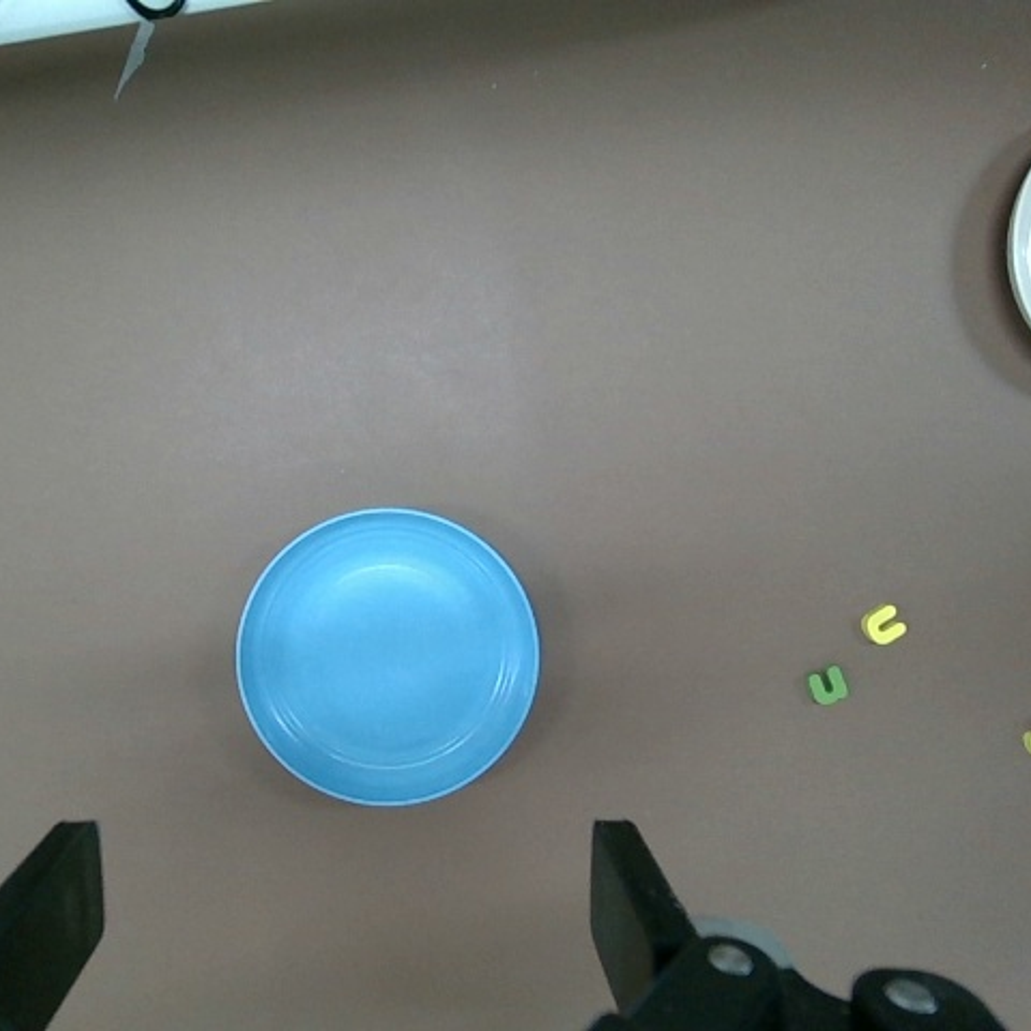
Judging by the image, how wide do you think the blue plate at 387,634 is?
~19.8cm
I'd like the distance from the camera to the blue plate at 387,634.
~56.3cm
